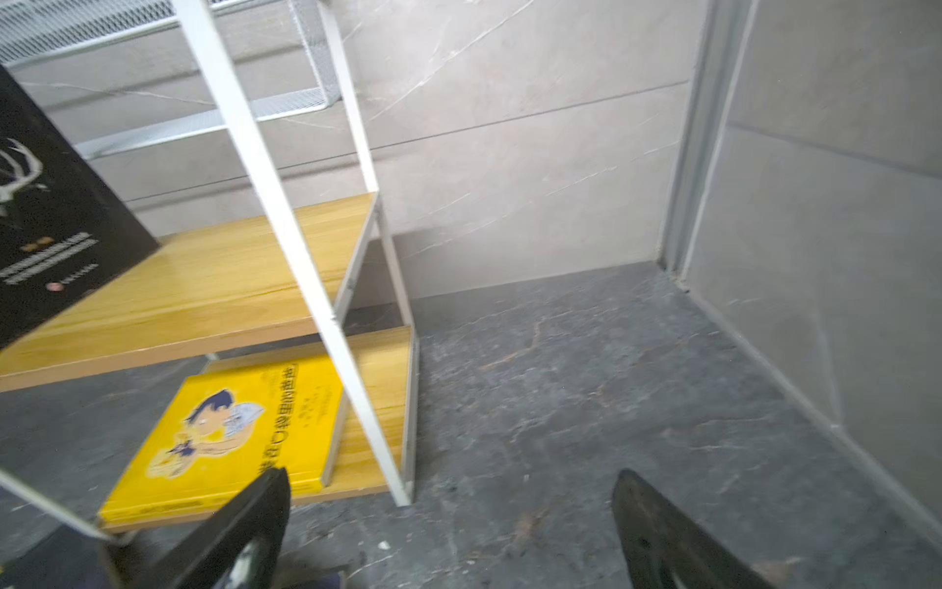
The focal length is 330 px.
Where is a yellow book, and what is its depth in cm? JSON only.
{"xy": [247, 420], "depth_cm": 34.4}
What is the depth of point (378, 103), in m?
0.425
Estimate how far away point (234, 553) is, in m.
0.063
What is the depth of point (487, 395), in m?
0.379
